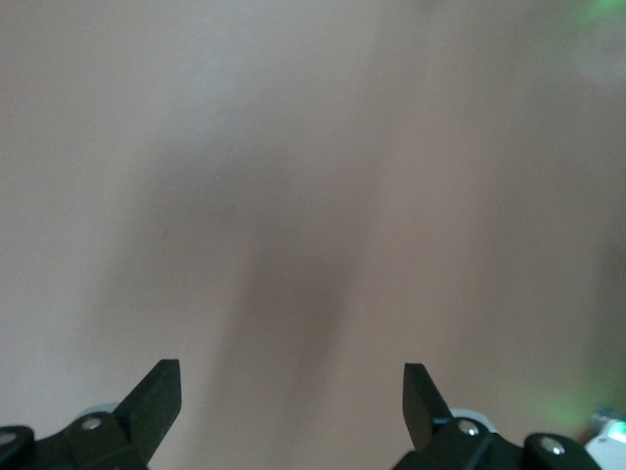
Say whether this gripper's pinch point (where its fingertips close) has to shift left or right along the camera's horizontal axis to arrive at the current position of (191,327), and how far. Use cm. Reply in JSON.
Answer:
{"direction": "left", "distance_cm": 10.6}

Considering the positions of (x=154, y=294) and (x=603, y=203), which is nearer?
(x=154, y=294)

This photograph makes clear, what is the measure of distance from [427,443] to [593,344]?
619 mm

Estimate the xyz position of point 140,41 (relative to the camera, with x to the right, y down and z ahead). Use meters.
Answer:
(-0.169, -0.190, 0.361)

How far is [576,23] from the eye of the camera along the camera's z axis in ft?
2.101

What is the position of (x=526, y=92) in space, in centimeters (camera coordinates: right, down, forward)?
(32.1, -22.3, 57.3)

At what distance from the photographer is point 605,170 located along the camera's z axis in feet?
2.062

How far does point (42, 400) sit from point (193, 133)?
0.866 ft

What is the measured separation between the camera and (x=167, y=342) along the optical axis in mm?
345

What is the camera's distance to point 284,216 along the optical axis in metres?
0.401

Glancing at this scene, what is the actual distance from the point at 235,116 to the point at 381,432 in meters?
0.378

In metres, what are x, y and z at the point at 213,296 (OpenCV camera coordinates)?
(-0.098, 0.055, 0.364)

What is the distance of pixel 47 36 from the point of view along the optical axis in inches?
13.03

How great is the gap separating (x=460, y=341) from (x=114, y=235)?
0.408 meters

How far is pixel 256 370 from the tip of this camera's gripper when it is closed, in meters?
0.225

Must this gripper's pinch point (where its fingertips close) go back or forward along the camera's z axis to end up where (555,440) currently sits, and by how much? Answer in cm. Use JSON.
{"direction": "back", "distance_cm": 6.9}

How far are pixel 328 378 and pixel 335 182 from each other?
0.214m

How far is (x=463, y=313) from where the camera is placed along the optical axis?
1.578ft

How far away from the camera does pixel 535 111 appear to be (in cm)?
57.6

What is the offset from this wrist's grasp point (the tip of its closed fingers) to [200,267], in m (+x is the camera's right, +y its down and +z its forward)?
(-0.101, -0.035, 0.198)

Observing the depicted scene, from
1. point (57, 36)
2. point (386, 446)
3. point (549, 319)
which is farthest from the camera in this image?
point (549, 319)

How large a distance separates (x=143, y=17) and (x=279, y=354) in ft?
1.174

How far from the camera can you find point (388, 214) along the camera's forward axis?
1.483 ft

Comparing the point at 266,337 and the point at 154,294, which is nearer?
the point at 154,294

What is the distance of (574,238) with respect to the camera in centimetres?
57.9

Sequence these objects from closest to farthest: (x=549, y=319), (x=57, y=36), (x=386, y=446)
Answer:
(x=57, y=36), (x=386, y=446), (x=549, y=319)
